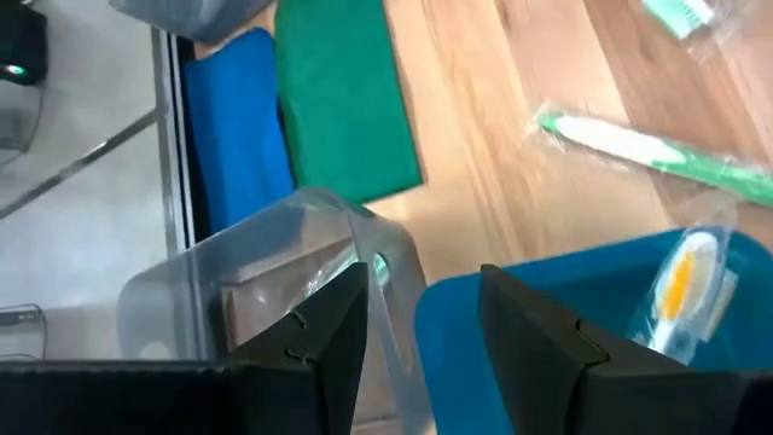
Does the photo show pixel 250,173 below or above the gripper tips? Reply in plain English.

In the photo, pixel 250,173 is above the gripper tips.

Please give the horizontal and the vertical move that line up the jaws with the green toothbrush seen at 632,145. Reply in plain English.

The horizontal and vertical correction to target the green toothbrush seen at 632,145 is 11.5 centimeters right and 2.4 centimeters up.

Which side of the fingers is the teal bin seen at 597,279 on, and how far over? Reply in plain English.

The left/right displacement of the teal bin seen at 597,279 relative to the tool tip is 7.2 centimeters right.

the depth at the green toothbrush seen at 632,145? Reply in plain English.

The camera's distance to the green toothbrush seen at 632,145 comes out to 20.0 centimeters.

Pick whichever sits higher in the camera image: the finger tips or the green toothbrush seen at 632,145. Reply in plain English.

The green toothbrush seen at 632,145 is higher in the camera image.

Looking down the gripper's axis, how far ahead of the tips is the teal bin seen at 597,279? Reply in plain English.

Ignoring sideways offset, the teal bin seen at 597,279 is ahead of the fingertips along the gripper's pointing direction by 4.1 centimeters.

